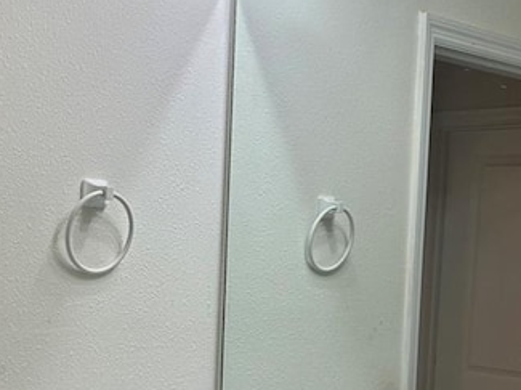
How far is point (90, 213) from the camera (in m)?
1.825
